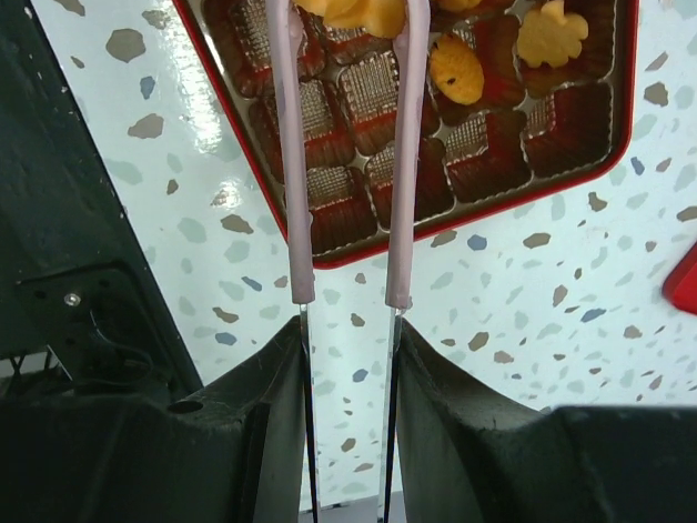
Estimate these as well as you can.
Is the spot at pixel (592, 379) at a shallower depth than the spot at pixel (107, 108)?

Nope

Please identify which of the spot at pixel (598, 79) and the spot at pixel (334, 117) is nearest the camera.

The spot at pixel (598, 79)

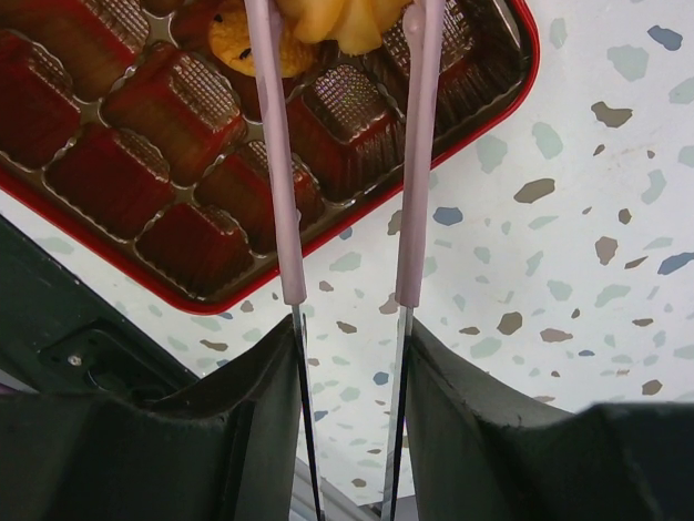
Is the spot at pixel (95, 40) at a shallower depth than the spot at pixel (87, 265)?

Yep

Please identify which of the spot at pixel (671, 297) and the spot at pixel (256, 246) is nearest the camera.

The spot at pixel (256, 246)

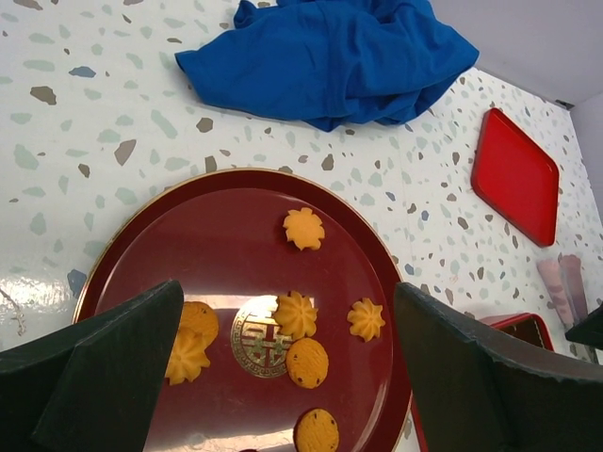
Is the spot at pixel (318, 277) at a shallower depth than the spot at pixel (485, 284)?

Yep

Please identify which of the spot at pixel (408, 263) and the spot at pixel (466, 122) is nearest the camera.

The spot at pixel (408, 263)

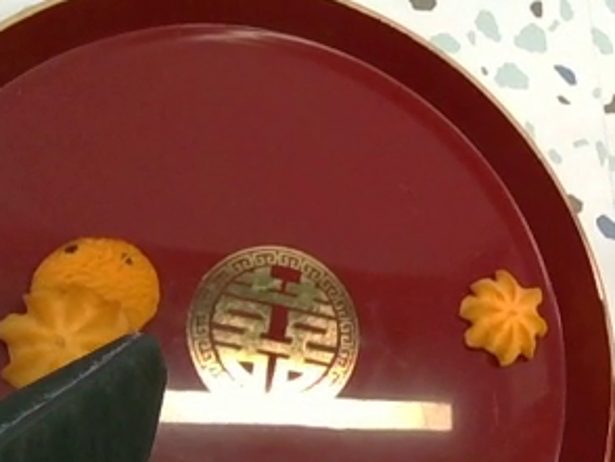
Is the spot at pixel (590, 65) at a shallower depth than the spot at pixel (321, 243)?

Nope

